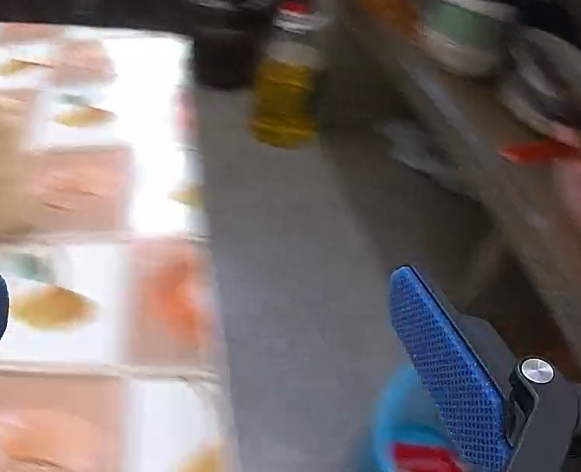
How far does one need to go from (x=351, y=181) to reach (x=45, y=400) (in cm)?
95.0

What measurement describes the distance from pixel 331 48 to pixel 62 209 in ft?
2.86

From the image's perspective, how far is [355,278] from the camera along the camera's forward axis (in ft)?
3.00

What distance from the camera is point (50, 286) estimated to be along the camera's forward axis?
0.26 m

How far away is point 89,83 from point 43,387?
0.31 meters

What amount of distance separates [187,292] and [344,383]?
0.56m

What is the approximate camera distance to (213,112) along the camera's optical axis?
120.5cm

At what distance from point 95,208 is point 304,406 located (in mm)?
535

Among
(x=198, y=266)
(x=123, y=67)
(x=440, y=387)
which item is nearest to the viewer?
(x=440, y=387)

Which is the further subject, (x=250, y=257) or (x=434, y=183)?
(x=434, y=183)

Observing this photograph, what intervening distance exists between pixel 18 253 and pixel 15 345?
0.227ft

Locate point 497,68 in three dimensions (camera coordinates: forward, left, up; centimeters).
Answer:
(72.5, -36.5, 26.3)

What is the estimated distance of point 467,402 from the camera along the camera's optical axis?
0.265 ft

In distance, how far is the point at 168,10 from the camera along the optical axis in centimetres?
133.3

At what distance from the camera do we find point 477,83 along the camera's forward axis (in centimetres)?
73.6

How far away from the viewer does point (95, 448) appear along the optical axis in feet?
0.66

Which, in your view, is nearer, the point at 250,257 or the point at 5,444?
the point at 5,444

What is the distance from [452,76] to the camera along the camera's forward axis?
29.21 inches

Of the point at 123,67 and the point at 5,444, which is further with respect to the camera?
the point at 123,67

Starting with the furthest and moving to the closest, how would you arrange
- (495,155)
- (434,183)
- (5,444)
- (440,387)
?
1. (434,183)
2. (495,155)
3. (5,444)
4. (440,387)

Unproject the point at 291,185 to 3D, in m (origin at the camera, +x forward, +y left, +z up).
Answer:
(1.062, -0.002, 0.111)

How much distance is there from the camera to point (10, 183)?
0.27 metres

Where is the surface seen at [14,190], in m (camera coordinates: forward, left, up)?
(0.268, 0.176, 0.024)
